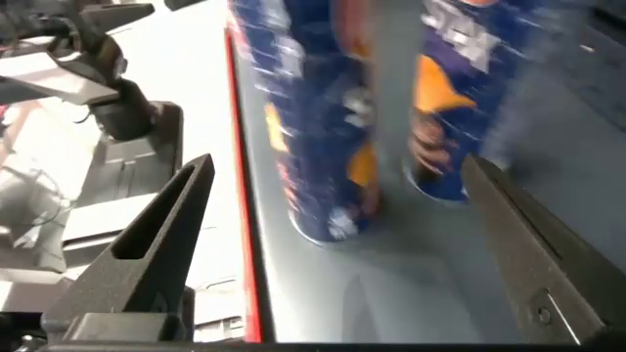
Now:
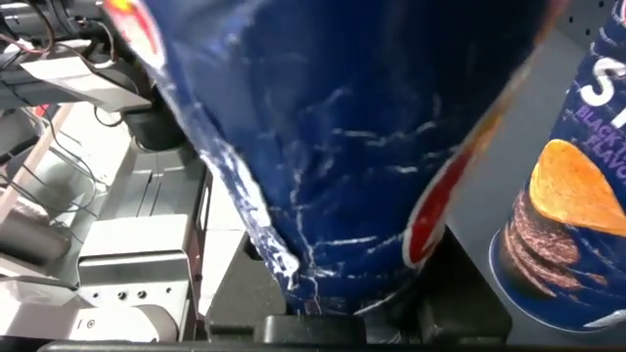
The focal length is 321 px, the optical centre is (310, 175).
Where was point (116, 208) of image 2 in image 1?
[93, 198]
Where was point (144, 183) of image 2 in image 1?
[117, 171]
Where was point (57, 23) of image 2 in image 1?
[19, 21]
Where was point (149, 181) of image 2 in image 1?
[122, 168]
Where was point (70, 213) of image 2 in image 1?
[36, 228]
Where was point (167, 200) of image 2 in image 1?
[142, 184]
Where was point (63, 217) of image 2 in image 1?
[27, 235]
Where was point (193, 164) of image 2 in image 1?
[163, 149]
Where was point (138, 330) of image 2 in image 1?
hidden
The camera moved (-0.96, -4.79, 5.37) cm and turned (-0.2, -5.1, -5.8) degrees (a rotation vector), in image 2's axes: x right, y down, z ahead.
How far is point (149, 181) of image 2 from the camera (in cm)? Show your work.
In image 1: (122, 168)
Lens distortion: small
With the camera's turn undone = (122, 168) rotated by (0.2, 5.1, 5.8) degrees = (160, 151)
Parallax in y = 151 − 181 = -30 px
Pixels from centre = 151 − 175 = -24 px
Depth = (focal length × move down − pixels from centre × move ahead) / parallax = (321 × (-4.79) − (-24) × 5.37) / (-30) = (-1537.59 − (-128.88)) / (-30) = -1408.71 / (-30) = 47.0 cm
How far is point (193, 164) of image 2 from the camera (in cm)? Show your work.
In image 1: (163, 149)
Lens distortion: small
With the camera's turn undone = (163, 149) rotated by (0.2, 5.1, 5.8) degrees = (199, 136)
Parallax in y = 136 − 164 = -28 px
Pixels from centre = 136 − 175 = -39 px
Depth = (focal length × move down − pixels from centre × move ahead) / parallax = (321 × (-4.79) − (-39) × 5.37) / (-28) = (-1537.59 − (-209.43)) / (-28) = -1328.16 / (-28) = 47.4 cm
